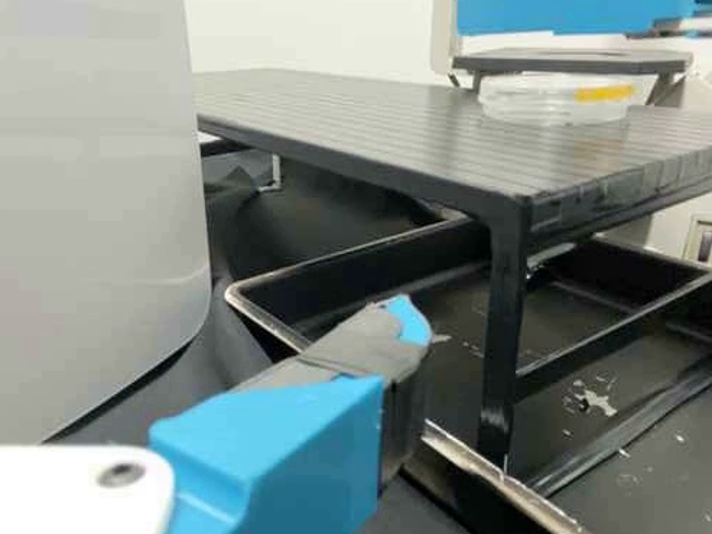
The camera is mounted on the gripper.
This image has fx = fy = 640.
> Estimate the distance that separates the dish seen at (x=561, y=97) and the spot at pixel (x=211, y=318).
22 cm
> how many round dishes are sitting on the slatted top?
just one
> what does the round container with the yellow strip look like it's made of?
it looks like clear plastic.
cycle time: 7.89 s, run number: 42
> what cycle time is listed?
7.89 s
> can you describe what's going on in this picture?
a blue gripper finger wrapped in grey tape reaches in near a black slatted stand, which has a see-through round dish on top. under the stand there's a worn black tray with pale scuffs or flecks on it. a big grey curved object fills the left side, and another blue part shows at the top right.
